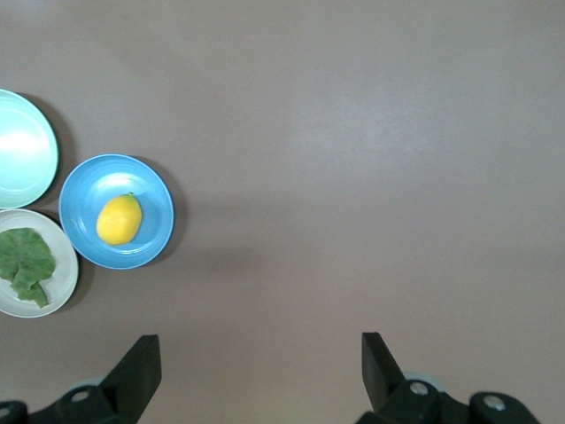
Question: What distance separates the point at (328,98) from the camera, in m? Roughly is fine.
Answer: About 0.57 m.

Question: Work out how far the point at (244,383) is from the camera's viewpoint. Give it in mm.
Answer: Maybe 656 mm.

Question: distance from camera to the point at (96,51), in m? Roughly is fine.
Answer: Maybe 0.58 m.

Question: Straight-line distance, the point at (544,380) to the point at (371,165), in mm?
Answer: Straight line: 514 mm.

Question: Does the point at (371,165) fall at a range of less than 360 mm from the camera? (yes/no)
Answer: No

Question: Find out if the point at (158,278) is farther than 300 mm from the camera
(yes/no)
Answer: Yes

